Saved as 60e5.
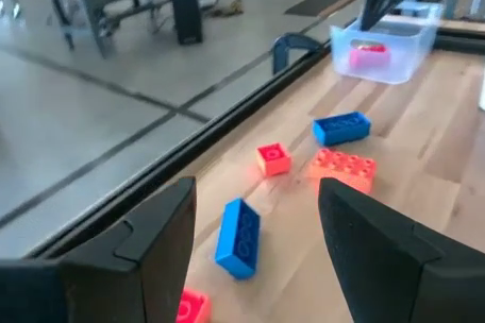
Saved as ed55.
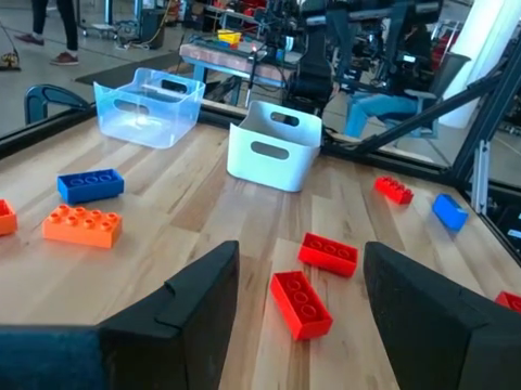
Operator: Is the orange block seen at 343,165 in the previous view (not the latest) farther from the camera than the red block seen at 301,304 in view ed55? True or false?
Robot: true
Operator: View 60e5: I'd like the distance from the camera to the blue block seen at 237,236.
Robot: 0.296 m
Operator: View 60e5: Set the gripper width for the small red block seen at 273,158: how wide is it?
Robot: 0.036 m
